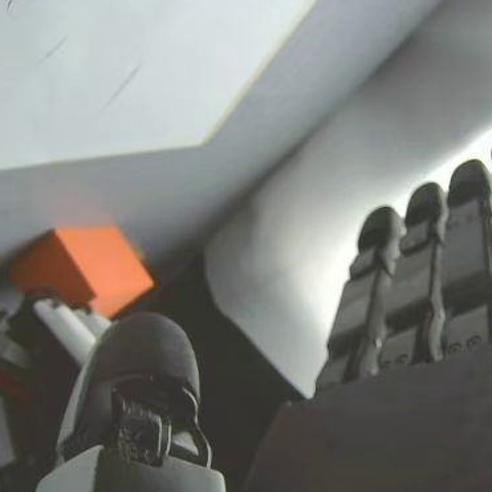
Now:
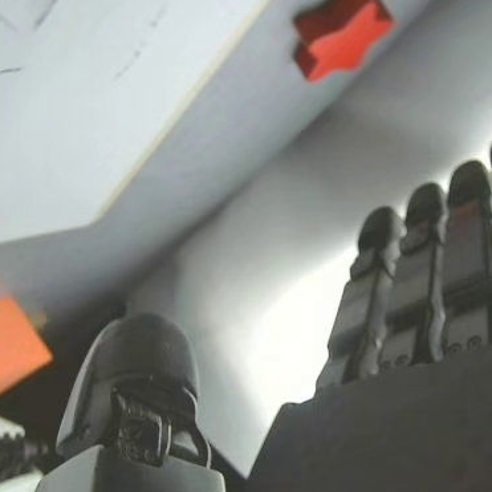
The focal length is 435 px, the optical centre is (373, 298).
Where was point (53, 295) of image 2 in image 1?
[151, 229]
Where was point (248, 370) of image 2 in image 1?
[323, 307]
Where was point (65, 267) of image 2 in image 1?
[168, 196]
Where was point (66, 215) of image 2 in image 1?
[185, 131]
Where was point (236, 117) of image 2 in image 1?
[336, 35]
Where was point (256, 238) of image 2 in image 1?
[333, 175]
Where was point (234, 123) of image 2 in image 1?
[333, 43]
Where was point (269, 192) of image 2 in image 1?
[347, 128]
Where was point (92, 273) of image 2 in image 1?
[184, 209]
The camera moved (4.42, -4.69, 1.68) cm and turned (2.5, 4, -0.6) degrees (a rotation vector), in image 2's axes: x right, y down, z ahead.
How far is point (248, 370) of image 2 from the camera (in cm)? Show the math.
Match in image 1: (323, 307)
Lens distortion: small
Without the rotation = (323, 307) rotated by (-2.5, -4, 0.6) degrees = (292, 326)
Parallax in x = 292 - 248 = 44 px
Pixels from centre = 292 - 373 = -81 px
Depth = (focal length * move right - pixels from centre * move ahead) / parallax = (435 * 4.42 - (-81) * 1.68) / 44 = (1922.7 - (-136.08)) / 44 = 2058.78 / 44 = 46.8 cm
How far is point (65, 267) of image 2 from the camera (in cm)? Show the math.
Match in image 1: (168, 196)
Lens distortion: small
Without the rotation = (168, 196) rotated by (-2.5, -4, 0.6) degrees = (133, 210)
Parallax in x = 133 - 65 = 68 px
Pixels from centre = 133 - 373 = -240 px
Depth = (focal length * move right - pixels from centre * move ahead) / parallax = (435 * 4.42 - (-240) * 1.68) / 68 = (1922.7 - (-403.2)) / 68 = 2325.9 / 68 = 34.2 cm
